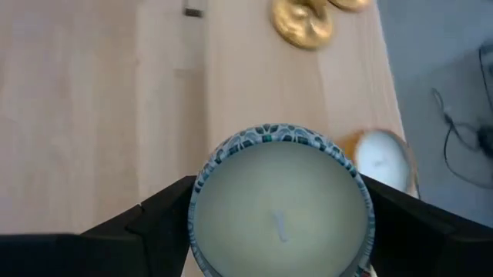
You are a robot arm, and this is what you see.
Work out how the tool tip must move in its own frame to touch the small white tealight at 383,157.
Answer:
right by 3.8 in; down by 1.0 in; forward by 3.3 in
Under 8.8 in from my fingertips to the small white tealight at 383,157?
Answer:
yep
